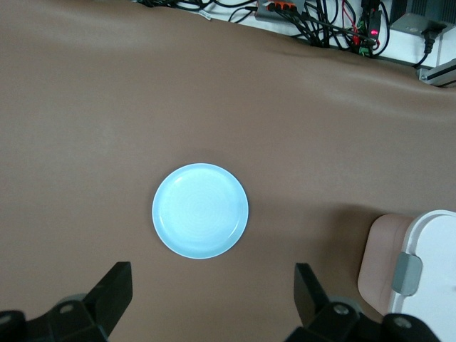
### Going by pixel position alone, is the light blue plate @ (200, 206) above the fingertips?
Yes

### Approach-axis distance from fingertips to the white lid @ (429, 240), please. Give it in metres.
0.279 m

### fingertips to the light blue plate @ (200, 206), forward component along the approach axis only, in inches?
15.1 in

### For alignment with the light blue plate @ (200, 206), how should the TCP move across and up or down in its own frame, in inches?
Left by 1.9 in, then down by 1.4 in

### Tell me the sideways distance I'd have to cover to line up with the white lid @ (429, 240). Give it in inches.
Right by 13.3 in

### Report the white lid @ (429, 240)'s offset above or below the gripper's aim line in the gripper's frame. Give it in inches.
Down by 2.8 in

